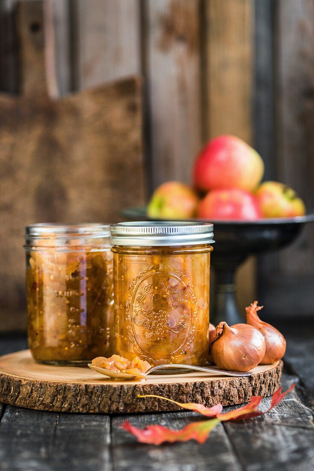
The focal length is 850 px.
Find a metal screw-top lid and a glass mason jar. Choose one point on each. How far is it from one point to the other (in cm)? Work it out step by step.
Metal screw-top lid: at (161, 233), depth ≈ 72.6 cm
Glass mason jar: at (161, 290), depth ≈ 72.7 cm
Gap in the image plane ≈ 4.9 cm
Depth gap = 72.7 − 72.6 = 0.1 cm
Straight-line distance = √(gap in the image plane² + depth gap²) = √(4.9² + 0.1²) = 4.9 cm
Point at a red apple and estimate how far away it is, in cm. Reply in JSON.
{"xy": [228, 165], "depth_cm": 98.6}
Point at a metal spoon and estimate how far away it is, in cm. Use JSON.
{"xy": [172, 371], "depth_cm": 73.9}
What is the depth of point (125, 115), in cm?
109.8
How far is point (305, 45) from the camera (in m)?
1.14
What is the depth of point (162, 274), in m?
0.73
